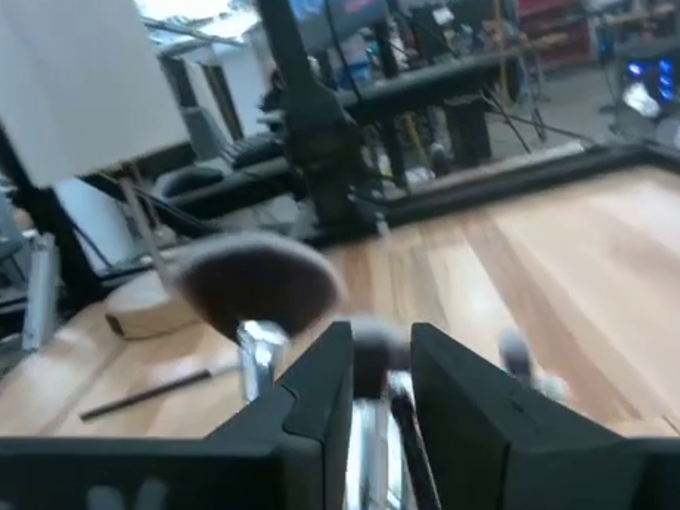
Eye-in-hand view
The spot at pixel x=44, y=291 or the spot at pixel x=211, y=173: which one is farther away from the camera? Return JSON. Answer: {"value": "spot at pixel x=211, y=173"}
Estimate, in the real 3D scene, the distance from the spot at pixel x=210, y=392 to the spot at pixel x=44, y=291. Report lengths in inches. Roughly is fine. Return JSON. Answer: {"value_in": 14}
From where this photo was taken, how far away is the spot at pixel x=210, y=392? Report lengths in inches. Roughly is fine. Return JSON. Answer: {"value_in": 14}
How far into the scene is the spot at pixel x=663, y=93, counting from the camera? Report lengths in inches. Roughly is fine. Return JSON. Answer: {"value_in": 114}
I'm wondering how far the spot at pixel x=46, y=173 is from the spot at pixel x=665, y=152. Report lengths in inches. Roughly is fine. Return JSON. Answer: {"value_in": 25}
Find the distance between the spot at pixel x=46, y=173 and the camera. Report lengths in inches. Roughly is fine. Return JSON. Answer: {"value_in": 17}
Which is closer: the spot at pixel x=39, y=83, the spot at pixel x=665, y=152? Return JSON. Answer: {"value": "spot at pixel x=39, y=83"}
